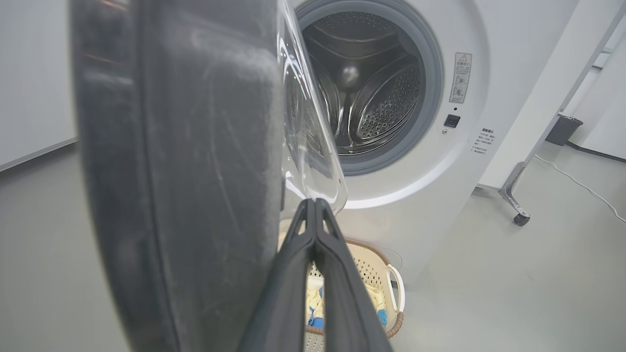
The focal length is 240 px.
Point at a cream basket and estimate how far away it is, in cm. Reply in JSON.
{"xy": [367, 266], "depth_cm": 59.5}
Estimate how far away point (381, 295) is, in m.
0.516
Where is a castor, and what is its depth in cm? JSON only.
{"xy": [518, 214], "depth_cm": 104.0}
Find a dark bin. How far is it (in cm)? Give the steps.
Pixel: (562, 130)
Edge pixels: (557, 144), (571, 117)
Size in the image = √((571 − 557)² + (144 − 117)²) = 30 px
True size ≈ 29.9 cm
Distance from the camera = focal length × true size ÷ size in the image = 240 × 29.9 ÷ 30 = 239.2 cm
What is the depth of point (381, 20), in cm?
38.2
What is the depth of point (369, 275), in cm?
58.1
